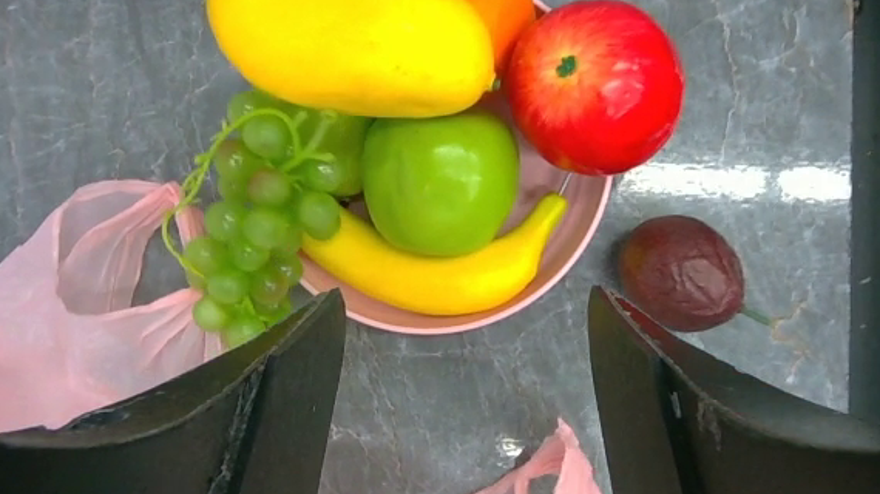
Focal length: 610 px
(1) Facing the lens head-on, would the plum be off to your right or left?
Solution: left
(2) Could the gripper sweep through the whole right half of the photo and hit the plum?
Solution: yes
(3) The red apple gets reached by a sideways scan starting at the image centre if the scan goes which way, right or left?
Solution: right
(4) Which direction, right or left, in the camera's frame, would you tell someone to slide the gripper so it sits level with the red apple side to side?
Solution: right
